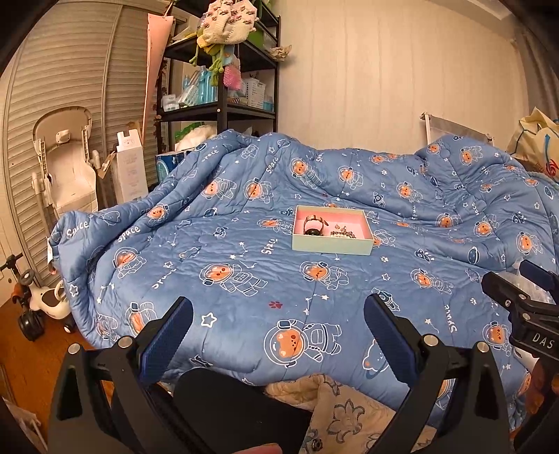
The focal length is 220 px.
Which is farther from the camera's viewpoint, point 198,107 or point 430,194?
point 198,107

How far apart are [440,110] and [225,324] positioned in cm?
183.6

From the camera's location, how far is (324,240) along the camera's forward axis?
0.497m

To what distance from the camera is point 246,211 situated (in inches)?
27.55

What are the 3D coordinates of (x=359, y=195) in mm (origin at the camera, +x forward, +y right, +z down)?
(766, 307, -153)

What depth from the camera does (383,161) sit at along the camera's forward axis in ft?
2.654

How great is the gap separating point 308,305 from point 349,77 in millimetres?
1633

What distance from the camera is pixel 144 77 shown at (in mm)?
1265

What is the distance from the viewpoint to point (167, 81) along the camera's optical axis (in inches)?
59.70

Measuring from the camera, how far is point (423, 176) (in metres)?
0.781

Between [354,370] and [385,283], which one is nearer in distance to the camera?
[354,370]

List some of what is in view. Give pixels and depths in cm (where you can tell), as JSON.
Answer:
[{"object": "ride-on toy", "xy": [38, 304]}, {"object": "black shelf rack", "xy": [224, 105], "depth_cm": 86.9}, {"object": "baby chair", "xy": [66, 164]}, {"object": "blue space-print quilt", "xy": [245, 279], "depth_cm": 40.2}]

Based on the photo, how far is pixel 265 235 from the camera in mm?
567

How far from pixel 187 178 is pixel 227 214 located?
187 millimetres

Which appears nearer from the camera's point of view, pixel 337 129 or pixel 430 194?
pixel 430 194

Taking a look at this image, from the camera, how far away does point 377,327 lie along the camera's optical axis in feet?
0.300

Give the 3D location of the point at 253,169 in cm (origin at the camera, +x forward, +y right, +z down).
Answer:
(71.2, -8.8, -22.8)

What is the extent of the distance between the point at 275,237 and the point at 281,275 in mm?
159
